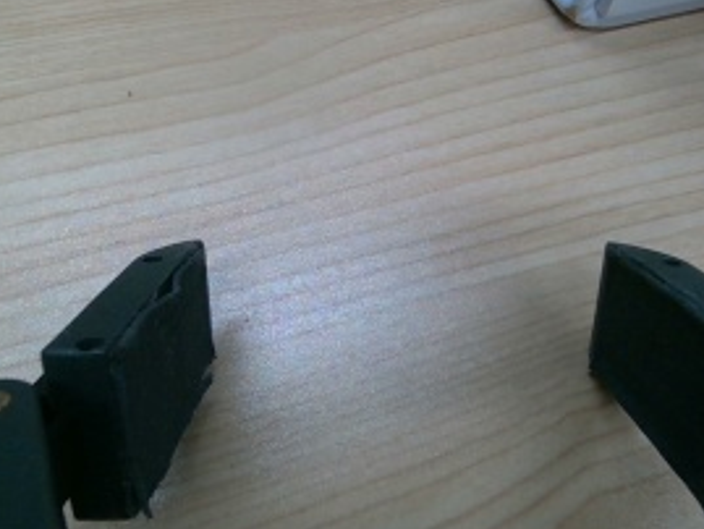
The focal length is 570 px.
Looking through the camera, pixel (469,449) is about 0.10 m away.
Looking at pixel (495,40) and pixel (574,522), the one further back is pixel (495,40).
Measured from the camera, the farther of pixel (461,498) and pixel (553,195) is pixel (553,195).
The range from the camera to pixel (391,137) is 0.13 m.
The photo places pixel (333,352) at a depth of 0.10 m.
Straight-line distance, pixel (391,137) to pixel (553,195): 0.04 m.
